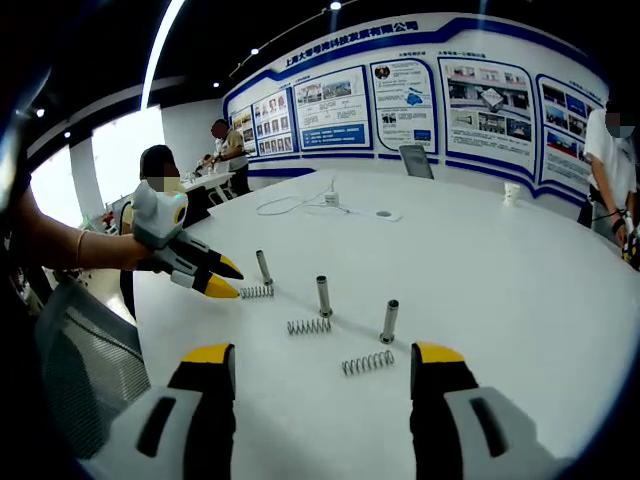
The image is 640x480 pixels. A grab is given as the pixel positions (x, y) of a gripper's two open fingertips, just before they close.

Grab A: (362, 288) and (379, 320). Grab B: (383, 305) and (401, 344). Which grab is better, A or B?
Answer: B

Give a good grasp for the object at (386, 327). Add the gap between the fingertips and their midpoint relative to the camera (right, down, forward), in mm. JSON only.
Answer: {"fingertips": [[385, 304], [393, 346]], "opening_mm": 58, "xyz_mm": [69, 80, 202]}

